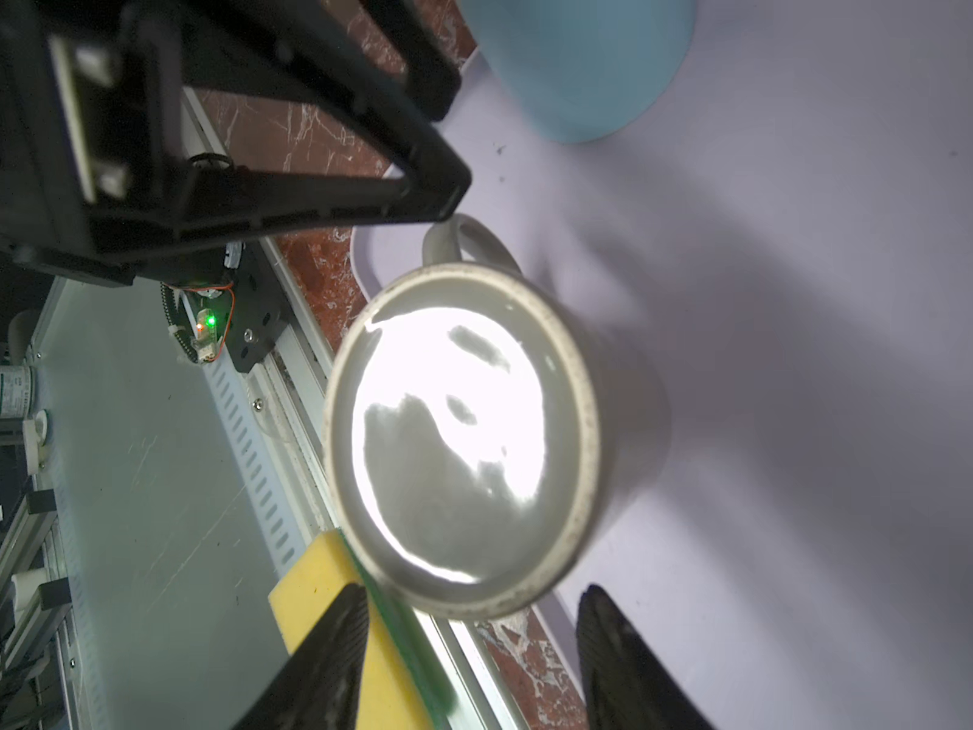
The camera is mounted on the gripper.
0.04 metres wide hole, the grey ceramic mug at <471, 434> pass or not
nope
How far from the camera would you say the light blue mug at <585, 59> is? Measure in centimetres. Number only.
15.3
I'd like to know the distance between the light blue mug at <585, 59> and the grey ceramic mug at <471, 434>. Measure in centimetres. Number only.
14.3
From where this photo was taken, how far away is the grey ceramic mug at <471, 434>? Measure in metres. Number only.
0.091
